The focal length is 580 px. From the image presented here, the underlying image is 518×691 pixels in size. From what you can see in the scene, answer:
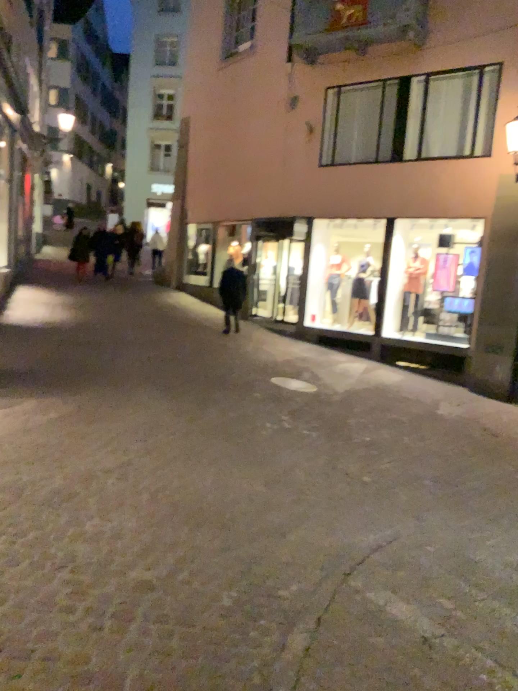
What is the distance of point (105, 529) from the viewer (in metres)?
3.12

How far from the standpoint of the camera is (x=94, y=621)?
230 centimetres

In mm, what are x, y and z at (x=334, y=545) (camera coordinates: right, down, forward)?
(468, 1266, 3551)

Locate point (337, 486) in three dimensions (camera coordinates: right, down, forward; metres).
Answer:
(0.64, 1.20, 4.72)

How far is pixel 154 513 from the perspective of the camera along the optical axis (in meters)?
3.45

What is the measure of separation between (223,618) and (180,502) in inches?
49.9

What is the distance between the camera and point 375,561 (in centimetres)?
342

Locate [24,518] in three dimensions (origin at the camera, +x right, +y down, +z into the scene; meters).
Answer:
(-1.25, 0.96, 3.10)

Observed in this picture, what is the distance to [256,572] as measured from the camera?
297 cm

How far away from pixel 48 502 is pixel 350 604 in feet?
5.82

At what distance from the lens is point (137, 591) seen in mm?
2566

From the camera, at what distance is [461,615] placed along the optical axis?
2.89 metres

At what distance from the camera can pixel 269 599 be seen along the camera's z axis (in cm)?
272

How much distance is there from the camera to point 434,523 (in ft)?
14.4
